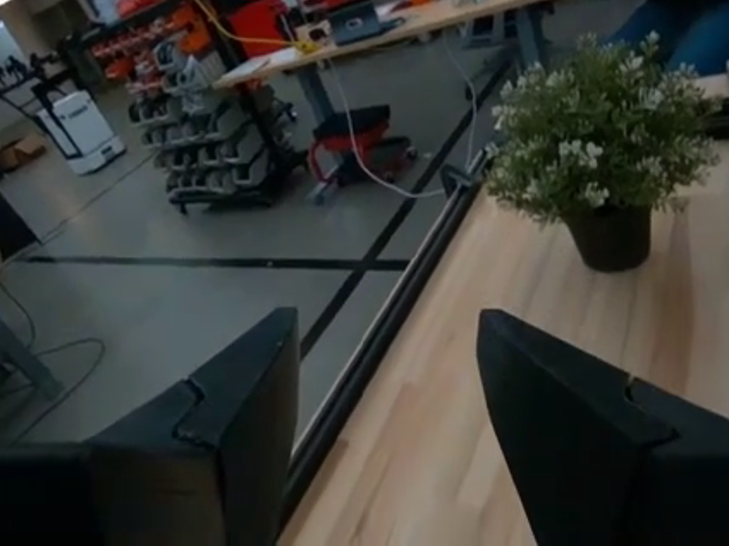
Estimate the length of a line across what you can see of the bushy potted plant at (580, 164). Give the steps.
Physical span ≈ 16.5 cm
Opposite edges: (538, 222), (658, 61)
Span in the image = √((658 − 538)² + (222 − 61)²) = 201 px
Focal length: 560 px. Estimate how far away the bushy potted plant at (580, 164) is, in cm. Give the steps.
Distance from the camera = focal length × physical span / span in the image = 560 × 16.5 / 201 = 46.0 cm
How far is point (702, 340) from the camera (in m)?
0.456
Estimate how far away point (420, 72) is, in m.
4.375
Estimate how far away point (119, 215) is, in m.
4.659
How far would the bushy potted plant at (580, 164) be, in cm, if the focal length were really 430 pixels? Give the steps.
Distance from the camera = focal length × physical span / span in the image = 430 × 16.5 / 201 = 35.3 cm
